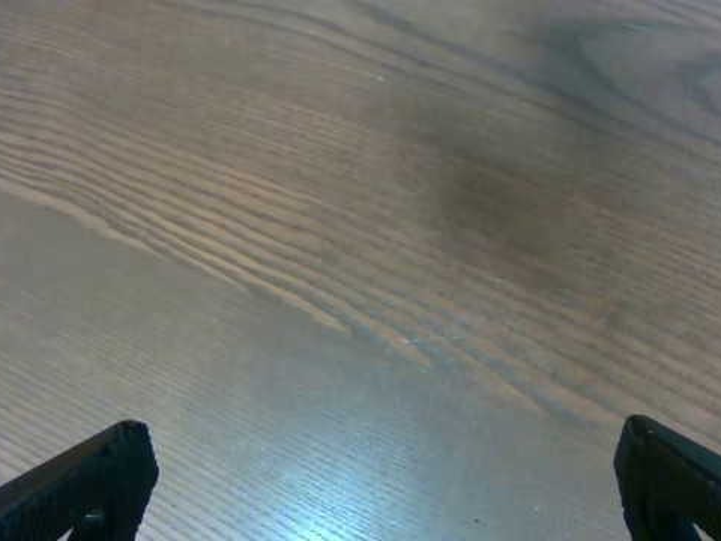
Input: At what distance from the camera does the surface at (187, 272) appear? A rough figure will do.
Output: 14 in.
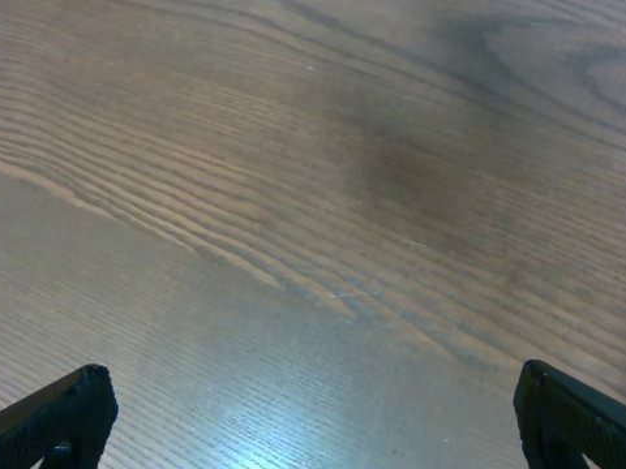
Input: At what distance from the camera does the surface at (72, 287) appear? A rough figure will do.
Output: 14 in.
